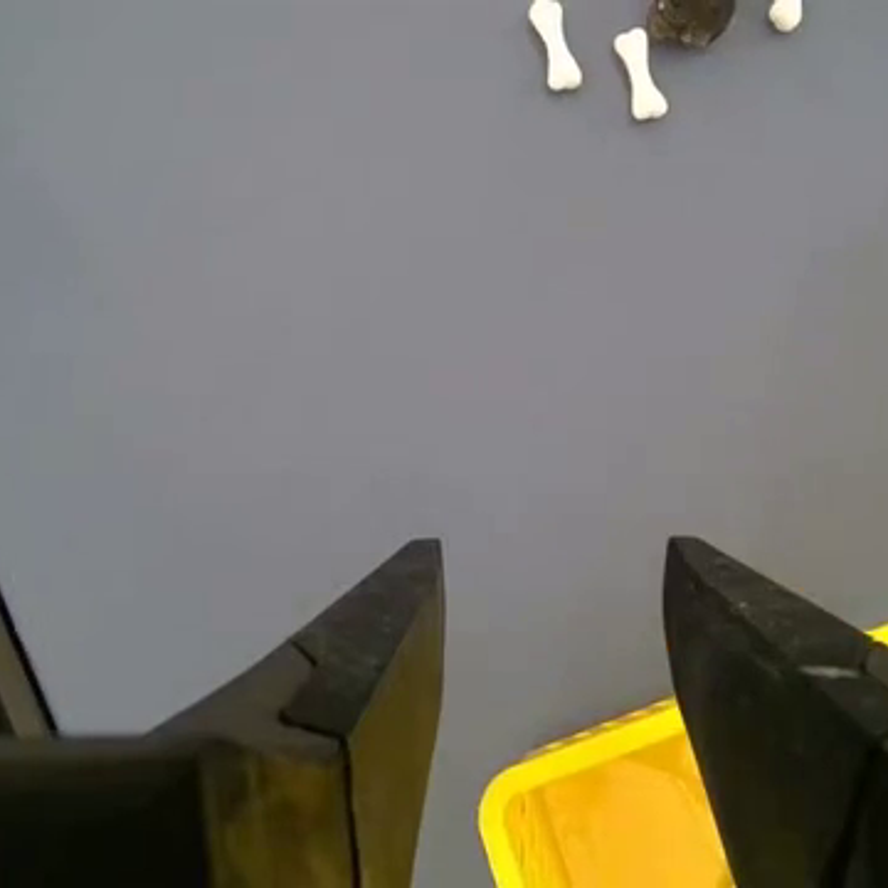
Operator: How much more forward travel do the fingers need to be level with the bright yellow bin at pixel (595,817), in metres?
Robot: Roughly 0.057 metres ahead of the tips.
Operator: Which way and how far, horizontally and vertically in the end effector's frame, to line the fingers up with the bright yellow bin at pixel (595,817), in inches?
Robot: Move the gripper 0.7 inches right and 3.9 inches down.
